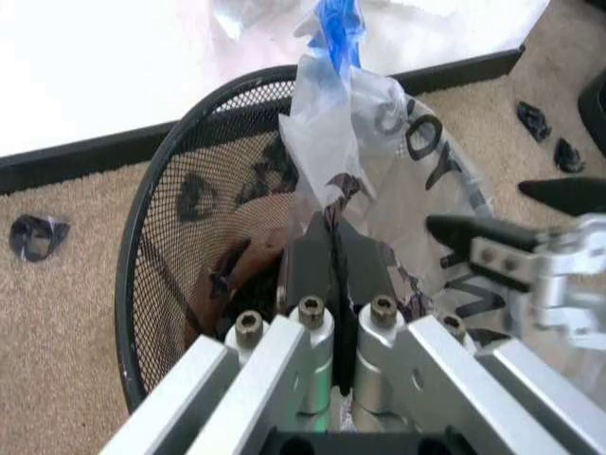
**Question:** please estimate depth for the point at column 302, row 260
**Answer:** The depth of the point at column 302, row 260 is 10.9 cm.

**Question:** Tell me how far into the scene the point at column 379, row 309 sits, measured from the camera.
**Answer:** Measured from the camera, the point at column 379, row 309 is 8.7 cm away.

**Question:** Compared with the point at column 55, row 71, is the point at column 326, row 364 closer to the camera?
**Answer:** Yes.

